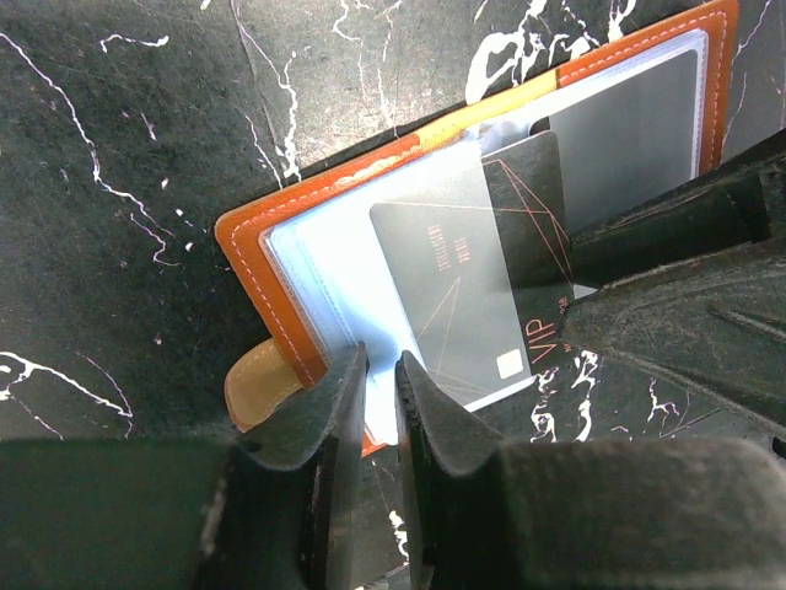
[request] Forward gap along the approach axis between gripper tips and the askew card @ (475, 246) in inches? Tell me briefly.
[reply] 0.8 in ahead.
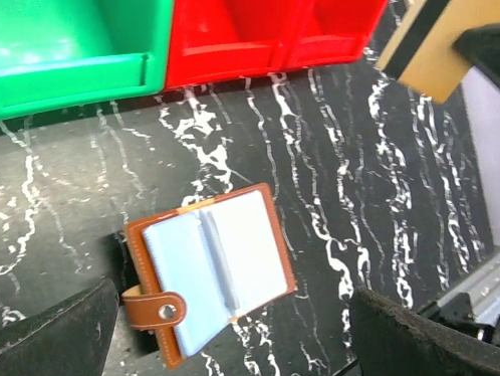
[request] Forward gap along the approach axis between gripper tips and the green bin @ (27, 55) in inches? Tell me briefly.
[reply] 6.8 in ahead.
